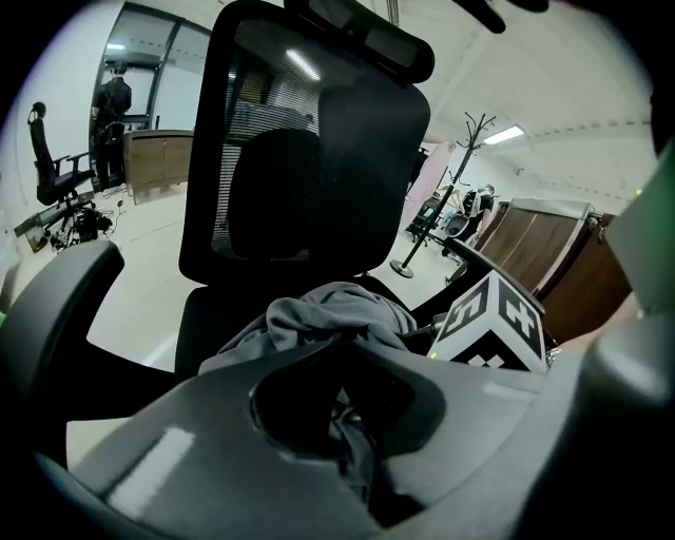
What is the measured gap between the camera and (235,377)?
2.06 inches

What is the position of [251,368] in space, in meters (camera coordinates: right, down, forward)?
(-0.040, 0.048, 0.059)

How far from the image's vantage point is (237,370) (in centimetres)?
5.7

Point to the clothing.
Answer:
[327,317]

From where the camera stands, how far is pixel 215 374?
2.02 inches

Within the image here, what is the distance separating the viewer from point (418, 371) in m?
0.061

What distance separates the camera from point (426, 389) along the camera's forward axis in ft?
0.161

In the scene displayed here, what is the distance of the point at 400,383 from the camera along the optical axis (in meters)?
0.059

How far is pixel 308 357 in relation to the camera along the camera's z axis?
0.074 metres

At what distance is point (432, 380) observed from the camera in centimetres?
5.3
